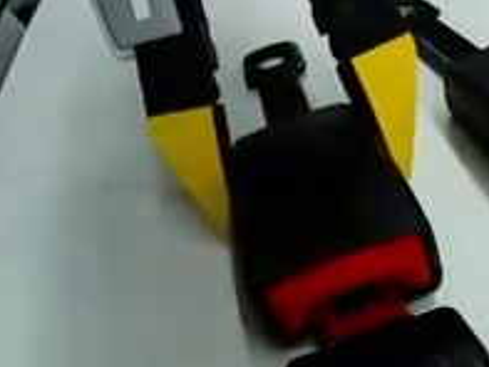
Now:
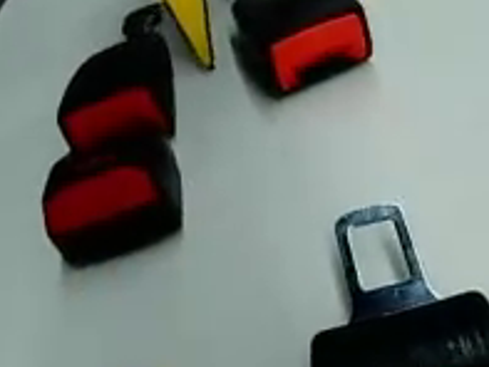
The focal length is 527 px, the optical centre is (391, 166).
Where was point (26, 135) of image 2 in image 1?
[118, 247]
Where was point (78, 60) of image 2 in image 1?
hidden
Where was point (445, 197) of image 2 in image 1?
out of view
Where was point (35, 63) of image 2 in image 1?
[101, 114]
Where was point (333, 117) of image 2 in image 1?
out of view
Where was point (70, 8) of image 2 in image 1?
hidden
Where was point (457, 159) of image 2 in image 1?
out of view
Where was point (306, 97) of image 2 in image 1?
out of view
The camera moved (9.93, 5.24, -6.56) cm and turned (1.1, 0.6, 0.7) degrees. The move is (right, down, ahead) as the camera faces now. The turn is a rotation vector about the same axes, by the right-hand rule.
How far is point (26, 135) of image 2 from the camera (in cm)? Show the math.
Match in image 1: (118, 247)
Lens distortion: too large to triangulate
Depth ~ 24.1 cm
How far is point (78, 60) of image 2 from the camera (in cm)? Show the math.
Match in image 1: hidden, so can't triangulate
Depth ~ 29.2 cm
